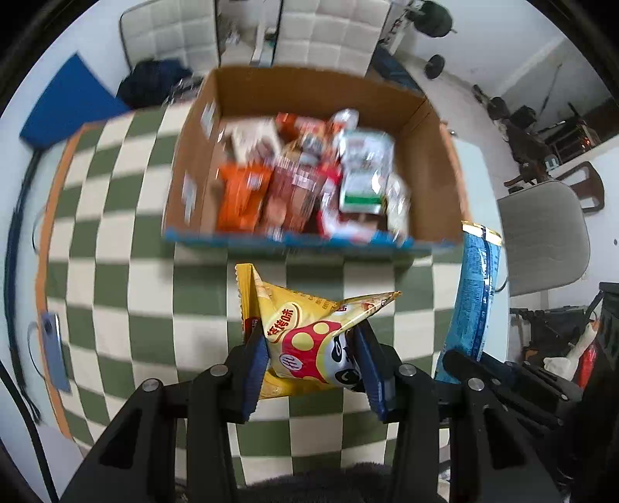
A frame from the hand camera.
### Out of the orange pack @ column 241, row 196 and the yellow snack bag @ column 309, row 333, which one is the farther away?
the orange pack

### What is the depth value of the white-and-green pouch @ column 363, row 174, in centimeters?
30.3 cm

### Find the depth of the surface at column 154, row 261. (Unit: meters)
0.277 m

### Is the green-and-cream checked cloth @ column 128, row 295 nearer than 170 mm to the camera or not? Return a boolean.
false

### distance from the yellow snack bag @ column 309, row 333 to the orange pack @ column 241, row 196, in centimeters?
20.3 cm

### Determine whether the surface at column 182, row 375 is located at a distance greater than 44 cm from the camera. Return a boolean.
false

